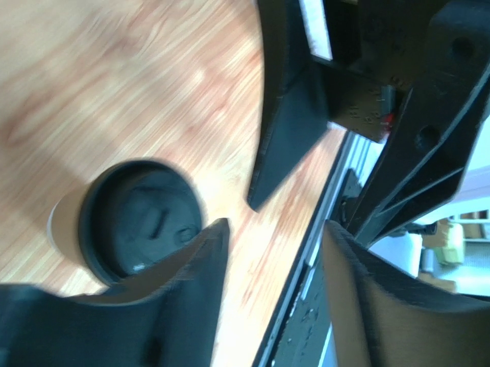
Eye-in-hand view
Query: Would the black lid remain out ahead of the end effector after it moves 60 millimeters forward?
Result: No
Query: Is the pointing axis of your fingers within 40 millimeters of the black lid?
Result: No
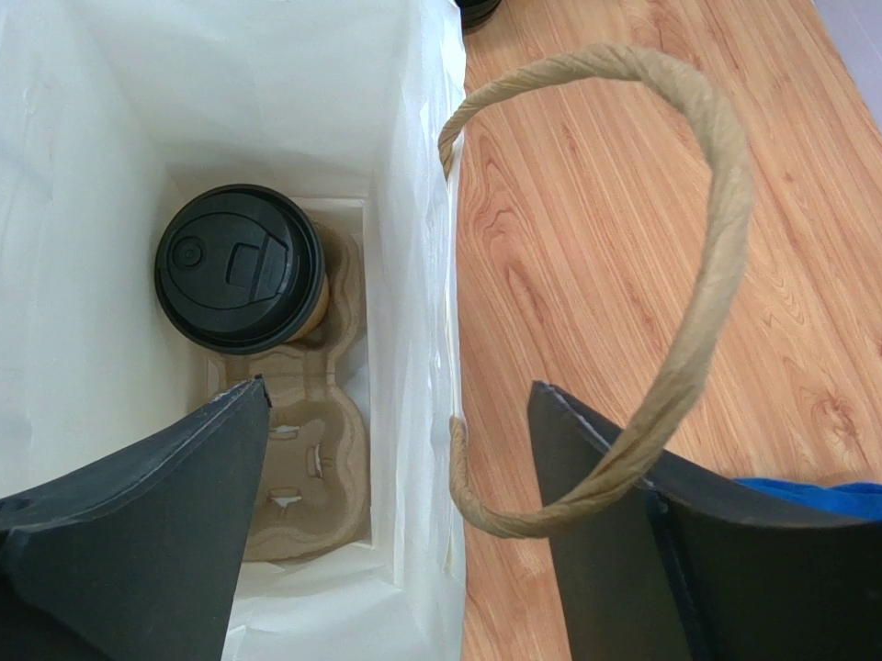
Query: Would the blue cloth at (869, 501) remain out ahead of the end effector after it moves 100 millimeters forward?
Result: No
